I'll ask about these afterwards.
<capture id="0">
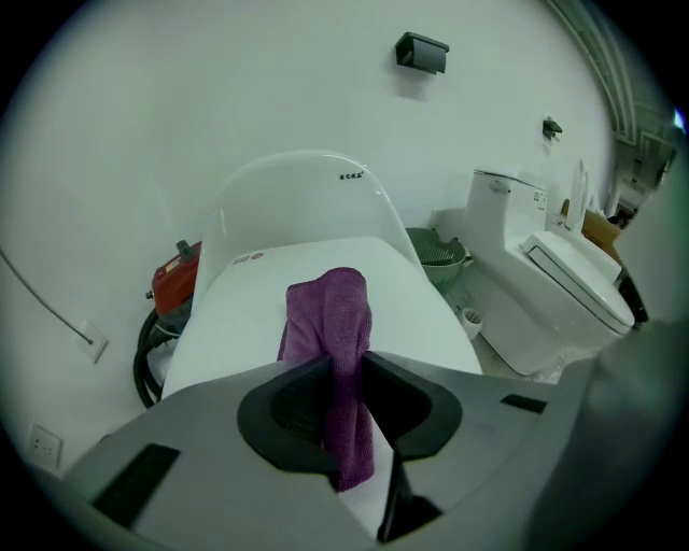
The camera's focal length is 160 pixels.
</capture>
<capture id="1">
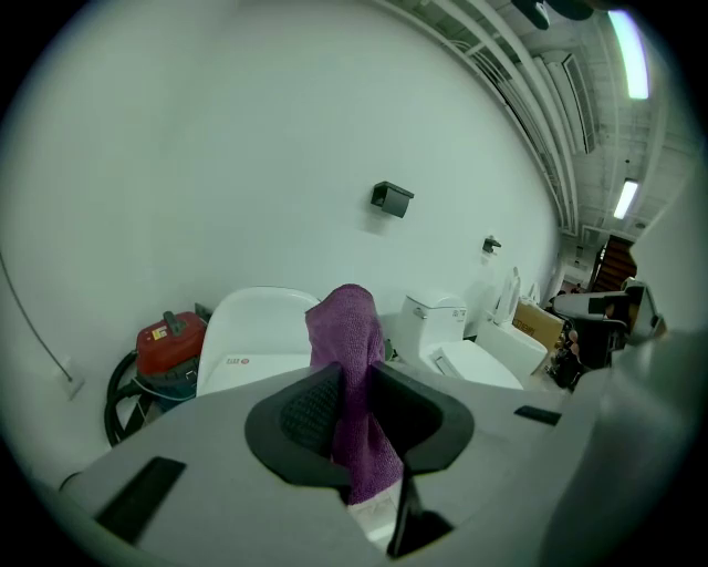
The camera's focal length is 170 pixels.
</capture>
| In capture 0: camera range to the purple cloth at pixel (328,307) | 10.9 cm |
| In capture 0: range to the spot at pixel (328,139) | 49.6 cm |
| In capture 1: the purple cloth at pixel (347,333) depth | 10.9 cm |
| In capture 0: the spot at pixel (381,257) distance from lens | 27.1 cm |
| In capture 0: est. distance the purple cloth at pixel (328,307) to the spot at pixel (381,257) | 18.6 cm |
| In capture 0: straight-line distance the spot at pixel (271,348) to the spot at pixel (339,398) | 10.5 cm |
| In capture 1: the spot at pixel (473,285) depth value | 138.4 cm |
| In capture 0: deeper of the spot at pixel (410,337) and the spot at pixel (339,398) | the spot at pixel (410,337) |
